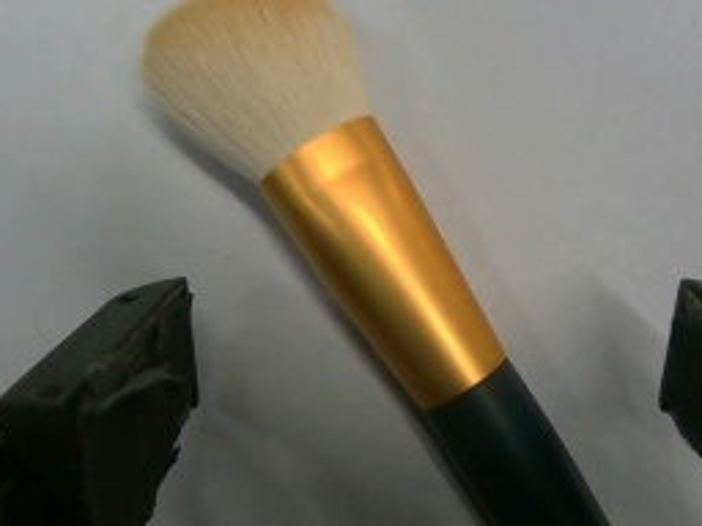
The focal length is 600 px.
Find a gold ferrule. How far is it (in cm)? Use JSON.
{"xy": [341, 195], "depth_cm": 9.5}
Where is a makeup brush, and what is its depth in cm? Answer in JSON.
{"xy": [250, 58], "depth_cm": 9.6}
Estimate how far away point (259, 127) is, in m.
0.096
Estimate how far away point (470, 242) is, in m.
0.112
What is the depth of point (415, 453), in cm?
10.9
